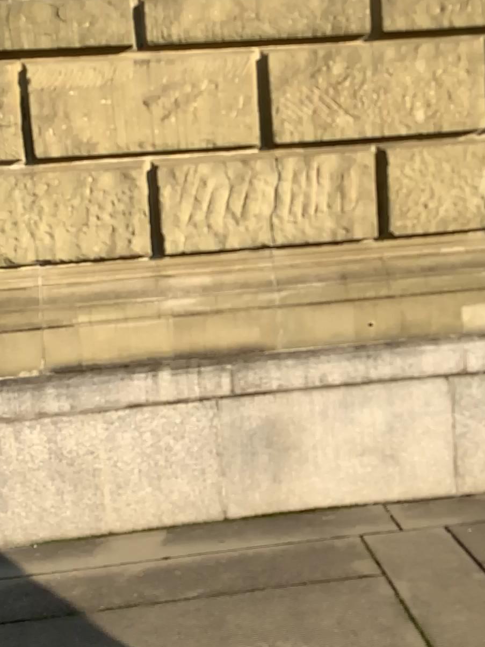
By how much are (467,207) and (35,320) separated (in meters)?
2.26

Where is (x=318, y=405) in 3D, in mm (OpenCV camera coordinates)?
(370, 399, 4190)

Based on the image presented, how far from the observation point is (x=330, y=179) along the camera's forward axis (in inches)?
167

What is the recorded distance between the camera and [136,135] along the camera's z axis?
412cm

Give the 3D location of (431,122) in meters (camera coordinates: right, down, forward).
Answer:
(0.96, -1.02, 4.28)

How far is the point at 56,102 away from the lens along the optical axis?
159 inches

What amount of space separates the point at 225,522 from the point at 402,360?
1165mm

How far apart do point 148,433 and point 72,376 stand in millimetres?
459

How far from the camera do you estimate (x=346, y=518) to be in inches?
162

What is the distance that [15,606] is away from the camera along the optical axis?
344 cm

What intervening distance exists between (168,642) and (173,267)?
1.81 metres

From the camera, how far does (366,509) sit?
13.8 feet

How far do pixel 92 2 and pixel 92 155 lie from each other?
0.72 metres

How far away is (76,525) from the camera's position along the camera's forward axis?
13.6 feet

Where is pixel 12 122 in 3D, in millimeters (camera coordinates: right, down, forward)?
(-1102, -957, 4023)

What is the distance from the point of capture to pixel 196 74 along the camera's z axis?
4.09 metres

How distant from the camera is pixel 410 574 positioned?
348 cm

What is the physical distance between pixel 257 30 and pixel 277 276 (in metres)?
1.21
